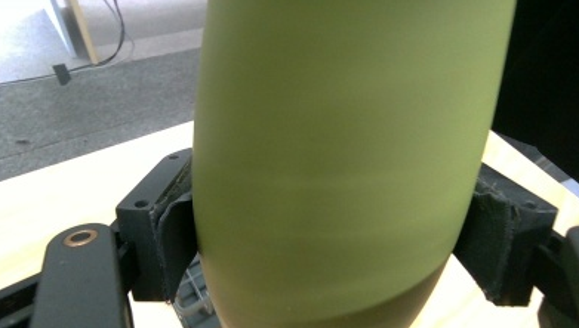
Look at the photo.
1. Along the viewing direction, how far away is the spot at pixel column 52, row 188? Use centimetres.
approximately 34.0 cm
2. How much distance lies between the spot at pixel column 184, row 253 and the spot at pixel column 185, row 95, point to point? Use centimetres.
approximately 137.3 cm
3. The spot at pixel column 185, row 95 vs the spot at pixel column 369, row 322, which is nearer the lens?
the spot at pixel column 369, row 322
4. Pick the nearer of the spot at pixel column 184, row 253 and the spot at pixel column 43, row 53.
the spot at pixel column 184, row 253
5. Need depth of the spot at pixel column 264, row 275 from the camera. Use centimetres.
approximately 6.8 cm
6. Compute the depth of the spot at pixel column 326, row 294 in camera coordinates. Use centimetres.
approximately 6.7 cm
